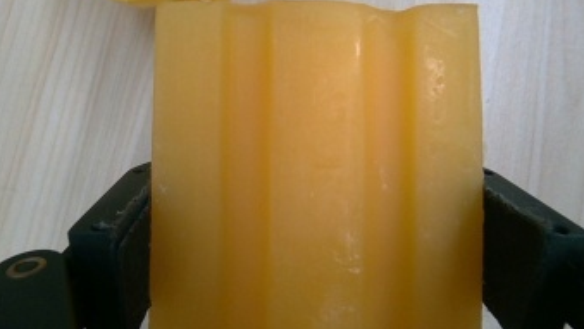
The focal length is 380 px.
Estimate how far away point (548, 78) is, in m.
0.170
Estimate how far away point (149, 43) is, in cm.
18.4
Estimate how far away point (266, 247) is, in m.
0.074
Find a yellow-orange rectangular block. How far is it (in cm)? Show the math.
Pixel: (316, 262)
Edge pixels: (154, 183), (481, 183)
Span in the image = 481 - 154 = 327 px
True span ~ 6.7 cm
Depth = focal length * true span / span in the image = 380 * 6.7 / 327 = 7.8 cm
